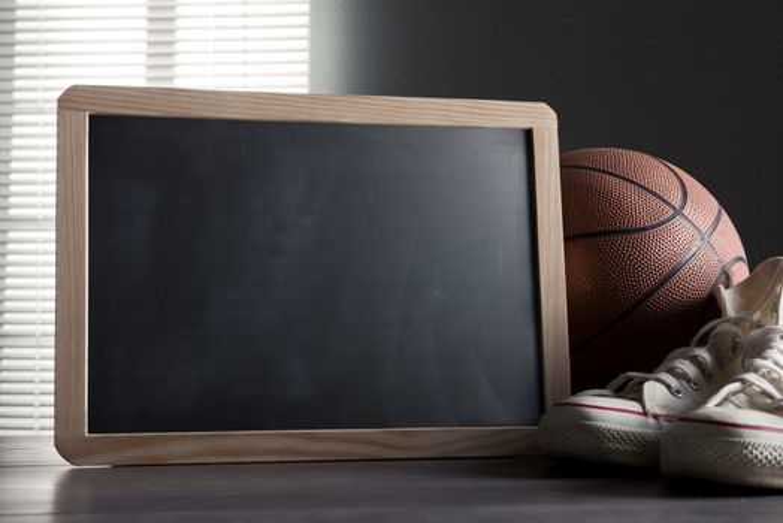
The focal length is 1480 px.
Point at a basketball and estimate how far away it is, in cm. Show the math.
Location: (638, 259)
Edge pixels: (632, 369), (644, 154)
Size in the image = sqrt((644 - 632)^2 + (369 - 154)^2) = 215 px
Actual size ≈ 19.5 cm
Depth = focal length * actual size / size in the image = 1480 * 19.5 / 215 = 134.2 cm
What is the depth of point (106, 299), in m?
1.22
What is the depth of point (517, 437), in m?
1.26
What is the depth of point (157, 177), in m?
1.24
